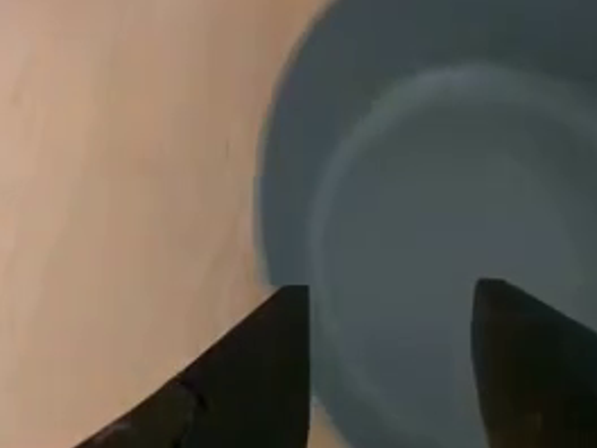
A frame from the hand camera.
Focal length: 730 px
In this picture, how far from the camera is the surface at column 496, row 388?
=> 9.4 cm
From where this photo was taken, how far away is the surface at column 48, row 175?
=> 20.7 cm
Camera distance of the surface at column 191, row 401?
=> 6.9 cm
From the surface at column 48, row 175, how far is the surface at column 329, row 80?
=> 8.3 cm
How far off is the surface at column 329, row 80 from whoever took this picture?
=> 19.7 cm
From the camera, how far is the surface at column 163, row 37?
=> 22.4 cm
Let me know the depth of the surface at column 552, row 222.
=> 22.8 cm
